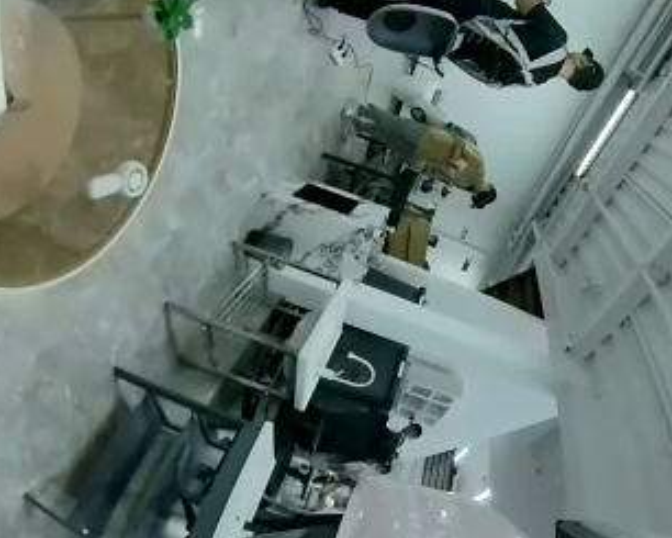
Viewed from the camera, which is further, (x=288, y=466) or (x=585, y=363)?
(x=585, y=363)

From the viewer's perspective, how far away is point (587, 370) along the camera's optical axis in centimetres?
230.2

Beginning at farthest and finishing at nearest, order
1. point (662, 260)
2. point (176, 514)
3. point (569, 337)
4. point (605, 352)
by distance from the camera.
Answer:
point (569, 337) > point (605, 352) > point (662, 260) > point (176, 514)

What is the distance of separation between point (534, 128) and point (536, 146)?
27.3cm

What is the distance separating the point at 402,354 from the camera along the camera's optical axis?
2.44m

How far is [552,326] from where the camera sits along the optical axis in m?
2.90

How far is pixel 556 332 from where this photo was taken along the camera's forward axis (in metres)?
2.75

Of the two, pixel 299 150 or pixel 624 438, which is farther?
pixel 299 150

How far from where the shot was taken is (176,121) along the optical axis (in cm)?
144.3

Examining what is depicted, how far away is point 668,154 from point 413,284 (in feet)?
9.59

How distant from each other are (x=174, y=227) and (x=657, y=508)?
305.9 cm

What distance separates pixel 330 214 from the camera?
238.0cm

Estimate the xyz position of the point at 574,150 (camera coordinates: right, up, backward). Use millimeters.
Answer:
(3295, 1985, -4179)

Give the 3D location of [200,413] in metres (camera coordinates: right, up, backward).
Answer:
(-0.624, -0.595, -1.409)

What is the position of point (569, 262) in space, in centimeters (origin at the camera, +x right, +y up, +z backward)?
(287.5, 23.8, -358.5)

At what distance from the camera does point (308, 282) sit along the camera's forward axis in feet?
8.13

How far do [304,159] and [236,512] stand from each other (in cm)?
257.0

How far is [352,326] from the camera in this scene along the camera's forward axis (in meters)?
2.56

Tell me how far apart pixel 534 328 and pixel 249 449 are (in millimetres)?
2988

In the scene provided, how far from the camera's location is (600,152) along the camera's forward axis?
10.869 ft

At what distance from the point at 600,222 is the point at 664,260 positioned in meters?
1.67

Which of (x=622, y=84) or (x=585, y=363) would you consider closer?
(x=585, y=363)

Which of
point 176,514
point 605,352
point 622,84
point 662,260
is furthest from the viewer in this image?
point 622,84
